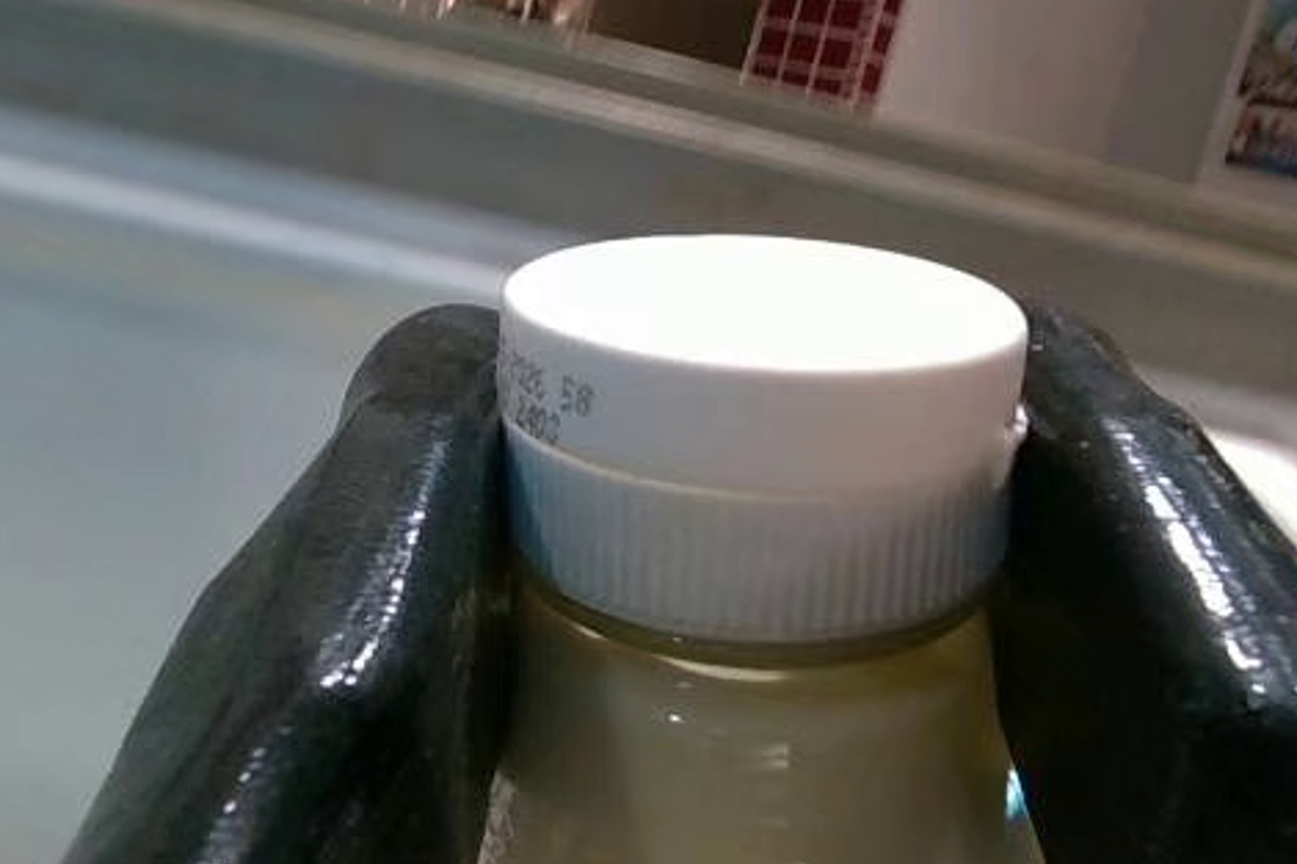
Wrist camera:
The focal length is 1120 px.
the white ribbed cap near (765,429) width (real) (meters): 0.032
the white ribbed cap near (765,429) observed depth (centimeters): 6.3
